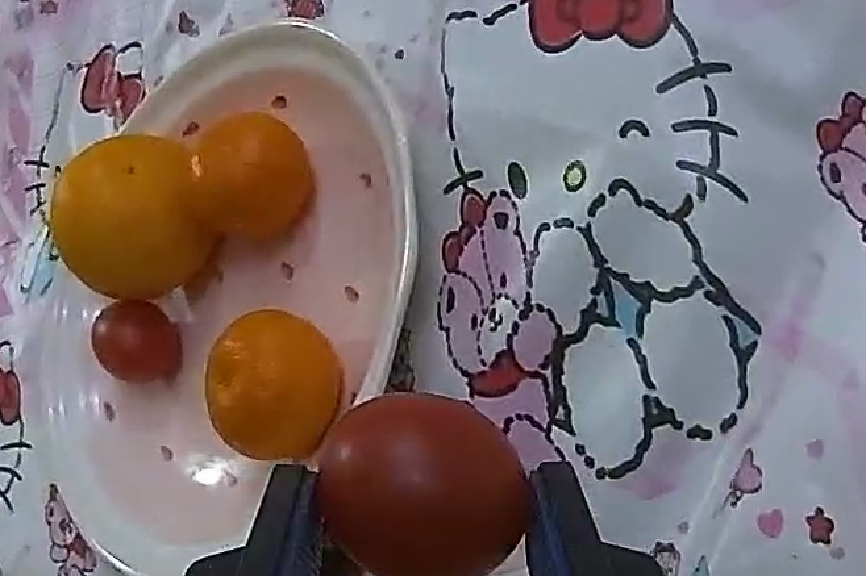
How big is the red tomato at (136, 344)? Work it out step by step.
True size ≈ 3.1 cm
Opposite edges: (136, 300), (136, 383)
Apparent size = 383 − 300 = 83 px
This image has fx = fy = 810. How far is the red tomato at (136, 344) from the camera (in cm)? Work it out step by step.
Depth = focal length × true size ÷ apparent size = 810 × 3.1 ÷ 83 = 30.3 cm
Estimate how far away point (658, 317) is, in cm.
17.9
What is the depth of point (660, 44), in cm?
18.3
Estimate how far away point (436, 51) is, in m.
0.240
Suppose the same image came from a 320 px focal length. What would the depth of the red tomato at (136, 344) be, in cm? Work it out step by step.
Depth = focal length × true size ÷ apparent size = 320 × 3.1 ÷ 83 = 12.0 cm
